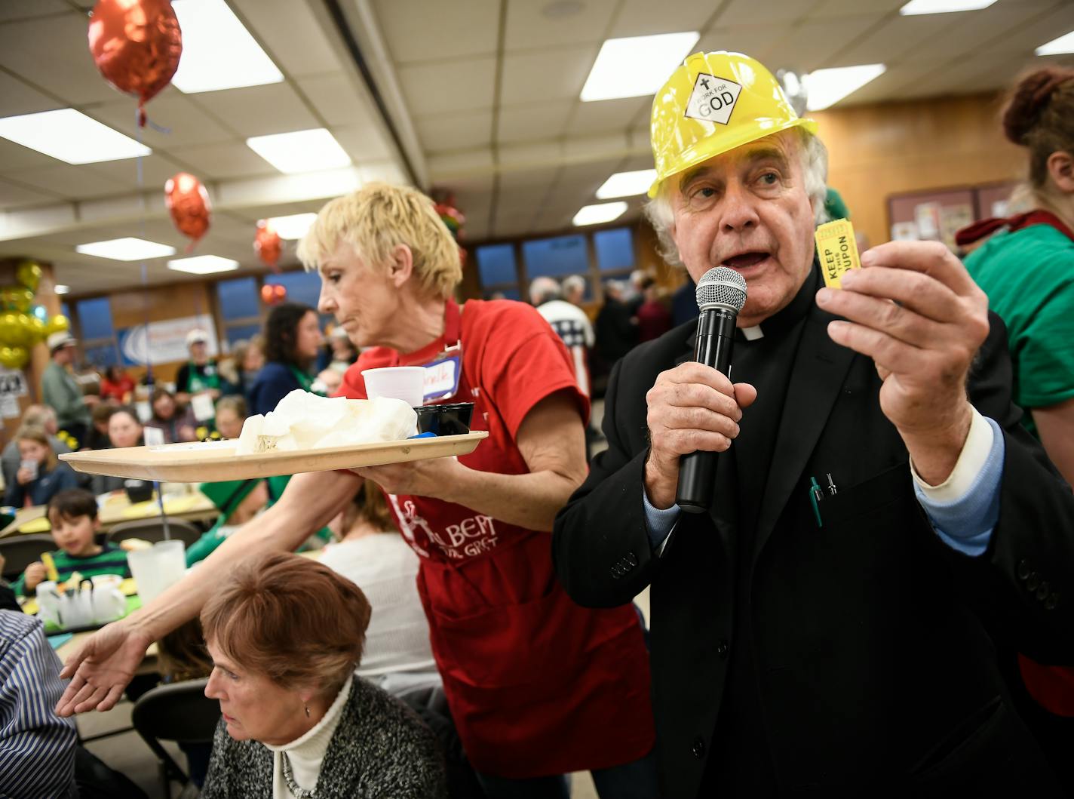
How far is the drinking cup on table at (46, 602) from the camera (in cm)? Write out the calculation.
Edge pixels: (46, 581), (49, 629)
Real size ≈ 16.5 cm
Size in pixels = √((49 - 46)² + (629 - 581)²) = 48 px
Focal length ≈ 650 px
Distance = focal length · real size / size in pixels = 650 · 16.5 / 48 = 223.4 cm
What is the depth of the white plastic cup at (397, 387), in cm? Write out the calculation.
Edge pixels: (365, 388), (424, 387)
Real size ≈ 9.3 cm
Size in pixels = √((424 - 365)² + (388 - 387)²) = 59 px
Distance = focal length · real size / size in pixels = 650 · 9.3 / 59 = 102.5 cm
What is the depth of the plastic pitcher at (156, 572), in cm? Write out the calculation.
Edge pixels: (128, 566), (184, 547)
Real size ≈ 19.8 cm
Size in pixels = √((184 - 128)² + (566 - 547)²) = 59 px
Distance = focal length · real size / size in pixels = 650 · 19.8 / 59 = 218.1 cm
